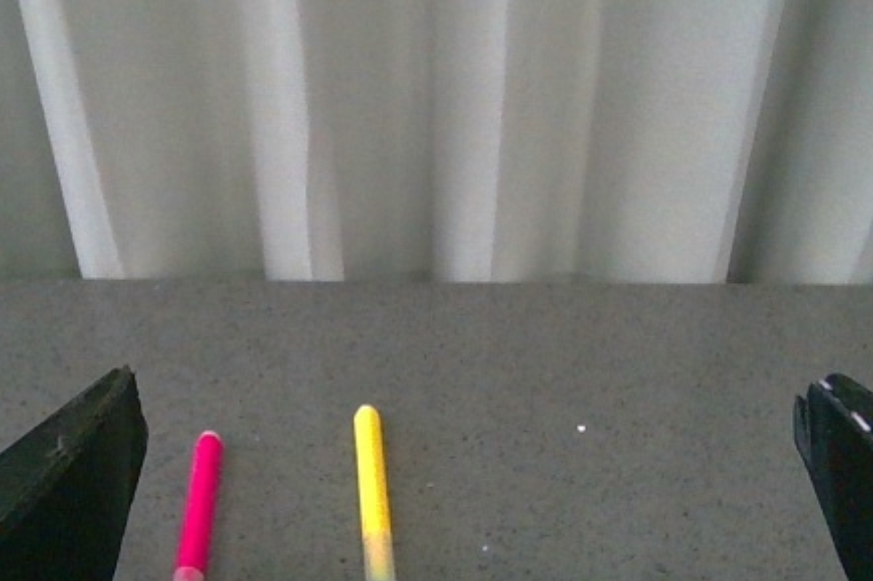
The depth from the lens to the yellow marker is 44.8 cm.
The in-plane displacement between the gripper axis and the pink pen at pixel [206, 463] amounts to 11.7 cm left and 28.5 cm down.
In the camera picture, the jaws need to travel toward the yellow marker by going down.
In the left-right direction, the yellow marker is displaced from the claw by 2.0 cm left.
